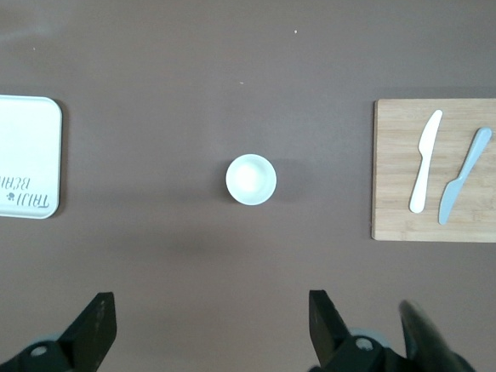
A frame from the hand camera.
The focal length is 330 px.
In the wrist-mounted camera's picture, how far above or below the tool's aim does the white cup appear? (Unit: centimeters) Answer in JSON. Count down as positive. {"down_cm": -1.6}
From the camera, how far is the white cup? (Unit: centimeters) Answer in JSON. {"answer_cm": 52.7}
